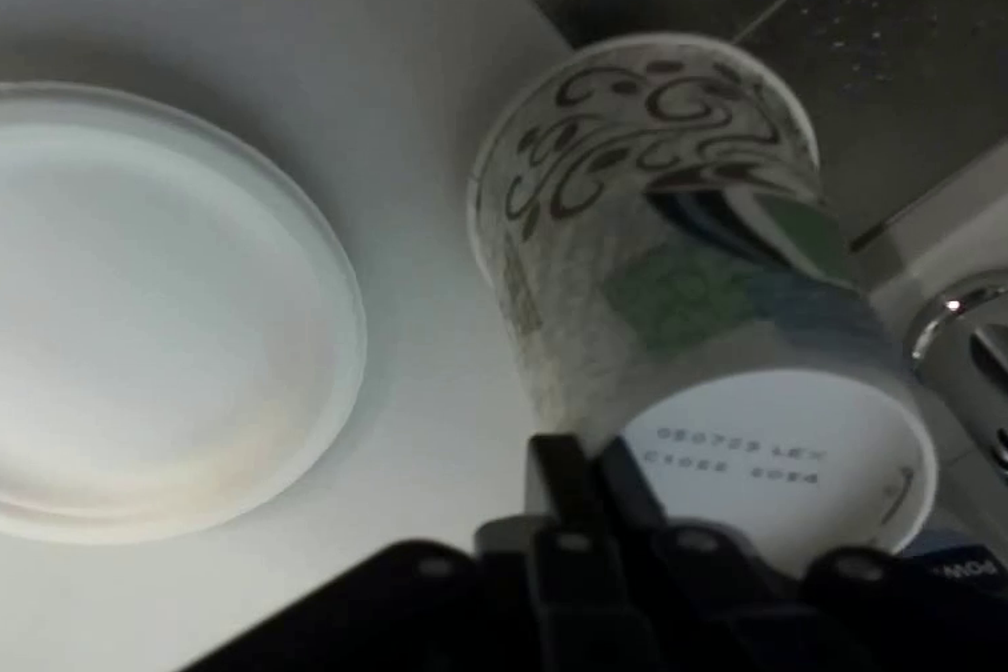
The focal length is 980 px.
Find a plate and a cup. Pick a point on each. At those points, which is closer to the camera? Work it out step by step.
Plate: pixel (67, 318), depth ≈ 26.9 cm
Cup: pixel (707, 354), depth ≈ 16.0 cm
Compare the depths: 16.0 < 26.9
Closer to the camera: cup
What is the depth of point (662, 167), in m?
0.191
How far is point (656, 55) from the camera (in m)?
0.220
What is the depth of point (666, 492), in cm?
17.4
